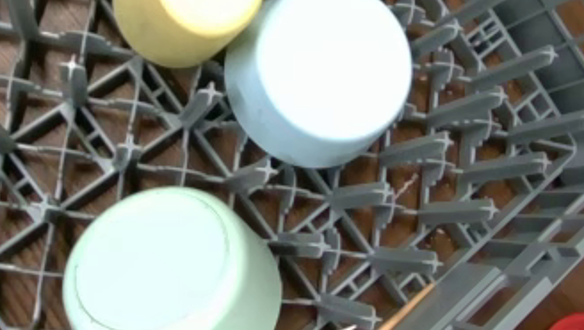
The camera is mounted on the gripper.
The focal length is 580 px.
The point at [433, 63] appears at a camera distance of 18 inches.
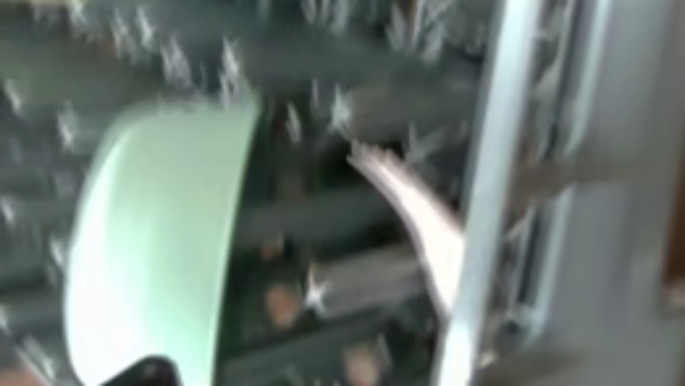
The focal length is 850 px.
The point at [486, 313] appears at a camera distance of 7 inches.
